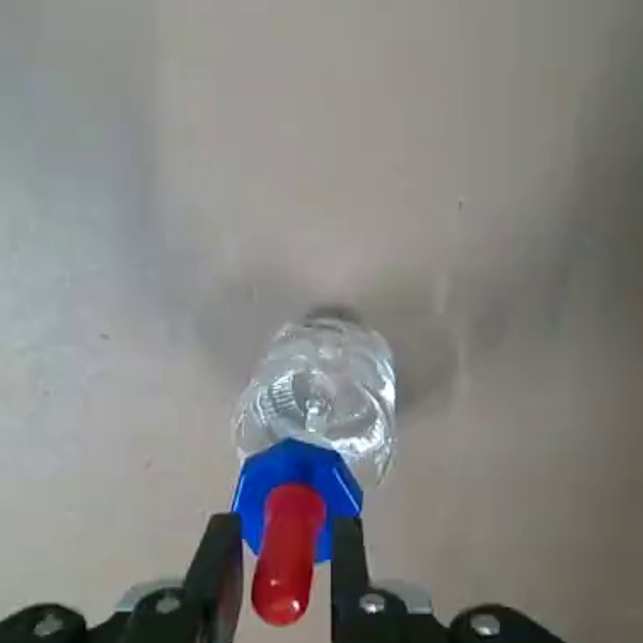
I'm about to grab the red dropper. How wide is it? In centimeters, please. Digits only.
1.2
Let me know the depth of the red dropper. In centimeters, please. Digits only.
14.6
